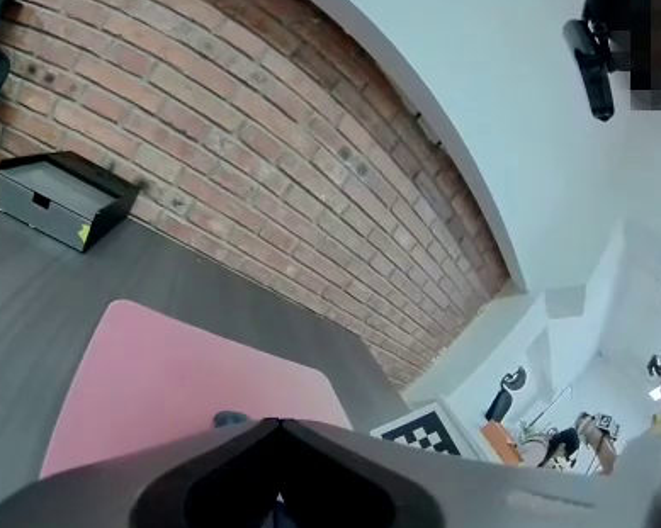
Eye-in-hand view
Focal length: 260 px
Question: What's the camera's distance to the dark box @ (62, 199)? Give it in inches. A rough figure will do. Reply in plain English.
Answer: That's 10 inches.

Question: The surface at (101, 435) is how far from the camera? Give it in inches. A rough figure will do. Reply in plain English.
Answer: Depth: 5 inches.

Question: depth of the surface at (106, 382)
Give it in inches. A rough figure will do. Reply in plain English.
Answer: Looks like 7 inches.

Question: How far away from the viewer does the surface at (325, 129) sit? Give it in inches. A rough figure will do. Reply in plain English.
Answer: Estimated at 25 inches.

